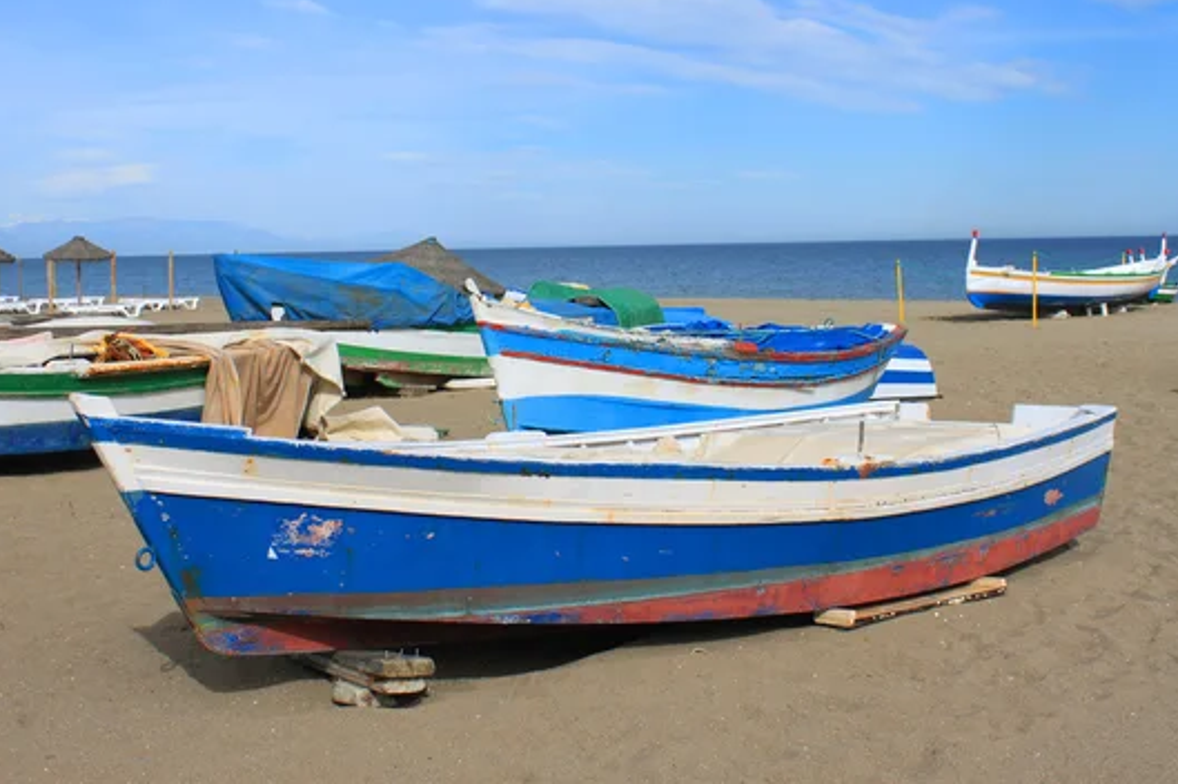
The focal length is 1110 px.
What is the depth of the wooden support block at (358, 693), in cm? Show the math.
Edges: (330, 695), (378, 700)
Real size ≈ 22.9 cm
Size in pixels = √((378 − 330)² + (700 − 695)²) = 48 px
Depth = focal length × real size / size in pixels = 1110 × 22.9 / 48 = 529.6 cm
